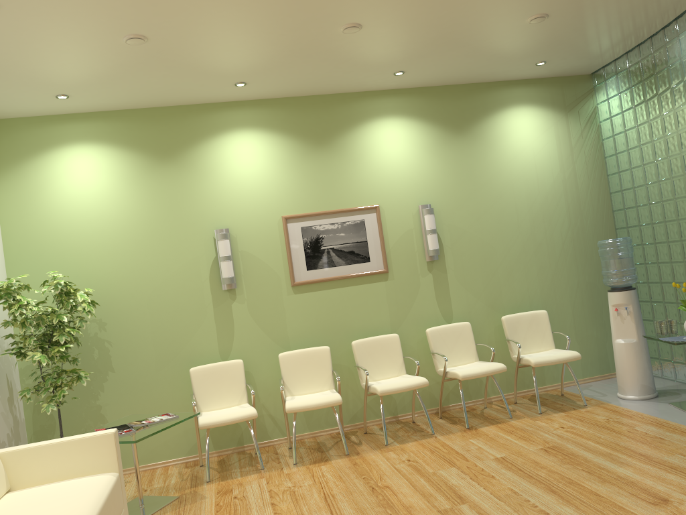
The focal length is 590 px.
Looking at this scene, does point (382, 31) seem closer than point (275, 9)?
No

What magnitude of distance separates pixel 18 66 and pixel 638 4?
4788 millimetres

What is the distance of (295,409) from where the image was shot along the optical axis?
501 cm

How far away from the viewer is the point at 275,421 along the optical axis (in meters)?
5.73

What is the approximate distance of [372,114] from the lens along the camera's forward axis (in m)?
6.09

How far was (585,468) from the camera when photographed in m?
4.05

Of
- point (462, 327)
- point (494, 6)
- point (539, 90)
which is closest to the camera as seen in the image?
point (494, 6)

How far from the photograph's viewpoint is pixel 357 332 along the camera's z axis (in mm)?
5935

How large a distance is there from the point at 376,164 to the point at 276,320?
1869mm

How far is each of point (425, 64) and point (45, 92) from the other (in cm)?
330

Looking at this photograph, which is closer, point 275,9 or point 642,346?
point 275,9

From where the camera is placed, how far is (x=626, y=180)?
6295 millimetres

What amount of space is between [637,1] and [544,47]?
0.93 meters

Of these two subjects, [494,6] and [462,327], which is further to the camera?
[462,327]

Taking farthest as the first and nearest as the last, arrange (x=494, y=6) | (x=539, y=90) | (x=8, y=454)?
(x=539, y=90) > (x=494, y=6) > (x=8, y=454)

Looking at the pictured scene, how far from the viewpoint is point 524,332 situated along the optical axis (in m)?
6.04

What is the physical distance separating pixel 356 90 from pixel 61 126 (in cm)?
282

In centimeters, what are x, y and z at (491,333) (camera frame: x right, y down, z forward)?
(156, 80, 623)

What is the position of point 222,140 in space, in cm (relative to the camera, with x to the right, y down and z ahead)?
(-117, -113, 576)

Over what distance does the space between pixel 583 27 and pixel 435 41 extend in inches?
52.1

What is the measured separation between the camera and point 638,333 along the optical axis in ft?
18.1

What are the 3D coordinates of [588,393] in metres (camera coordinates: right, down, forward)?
(2.47, 1.37, 5.99)

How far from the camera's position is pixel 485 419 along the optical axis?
5.57 m
